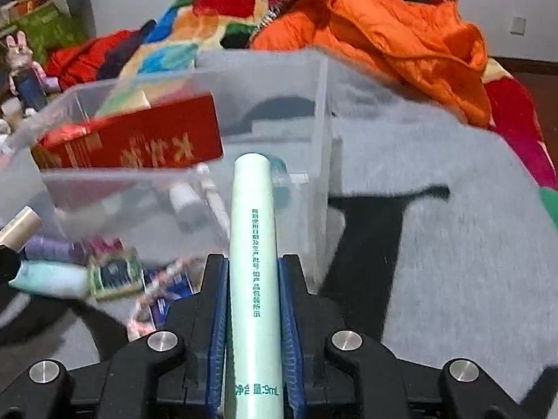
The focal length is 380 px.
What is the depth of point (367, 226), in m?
0.240
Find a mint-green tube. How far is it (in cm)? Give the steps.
Location: (253, 295)
Opposite edges: (229, 301), (279, 301)
Apparent span = 279 - 229 = 50 px
True span ≈ 1.3 cm
Distance from the camera = focal length · true span / apparent span = 380 · 1.3 / 50 = 9.9 cm
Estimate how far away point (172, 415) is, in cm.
6.3
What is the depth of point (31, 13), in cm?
148.4
